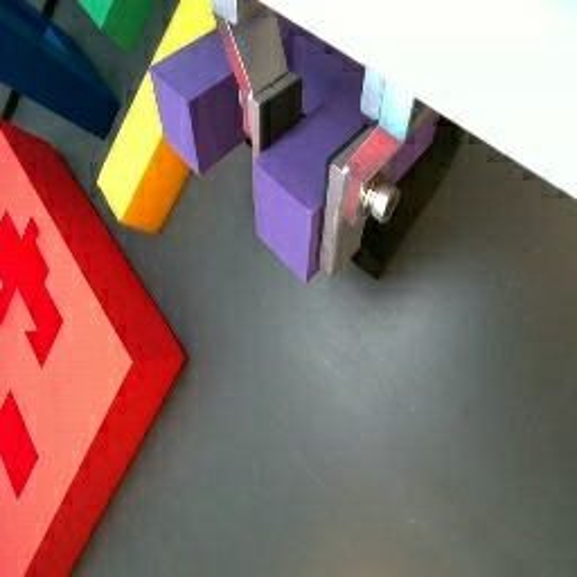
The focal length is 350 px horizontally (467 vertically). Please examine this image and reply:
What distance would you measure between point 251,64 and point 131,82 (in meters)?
0.23

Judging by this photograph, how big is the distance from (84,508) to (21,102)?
0.33 meters

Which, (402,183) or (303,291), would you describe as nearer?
(402,183)

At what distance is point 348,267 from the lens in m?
0.21

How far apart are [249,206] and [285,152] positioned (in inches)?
4.28

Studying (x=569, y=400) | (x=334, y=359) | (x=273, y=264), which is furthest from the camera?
(x=273, y=264)

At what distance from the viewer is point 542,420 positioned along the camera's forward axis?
170 millimetres

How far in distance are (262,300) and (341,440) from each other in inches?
3.29

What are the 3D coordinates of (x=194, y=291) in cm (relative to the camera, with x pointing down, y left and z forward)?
(0.1, 6.5, 26.3)

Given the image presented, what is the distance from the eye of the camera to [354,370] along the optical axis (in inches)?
8.25

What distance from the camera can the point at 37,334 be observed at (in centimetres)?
26.7

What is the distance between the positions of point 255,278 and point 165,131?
0.09 m

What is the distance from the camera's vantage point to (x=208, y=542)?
24.4 centimetres

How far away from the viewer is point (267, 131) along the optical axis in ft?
0.46

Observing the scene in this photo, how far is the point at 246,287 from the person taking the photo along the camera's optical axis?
9.63 inches

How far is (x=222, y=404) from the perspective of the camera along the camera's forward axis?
24.7 cm

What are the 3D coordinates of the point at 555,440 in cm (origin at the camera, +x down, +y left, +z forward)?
(5.4, -13.1, 16.7)

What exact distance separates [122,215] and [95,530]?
19.9 centimetres

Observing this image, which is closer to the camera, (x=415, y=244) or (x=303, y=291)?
(x=415, y=244)

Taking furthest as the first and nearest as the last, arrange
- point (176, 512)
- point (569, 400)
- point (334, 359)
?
point (176, 512) → point (334, 359) → point (569, 400)

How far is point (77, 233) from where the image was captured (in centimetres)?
26.8

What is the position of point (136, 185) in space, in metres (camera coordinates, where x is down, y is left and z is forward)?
(-0.055, 0.101, 0.245)

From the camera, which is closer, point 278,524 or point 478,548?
point 478,548
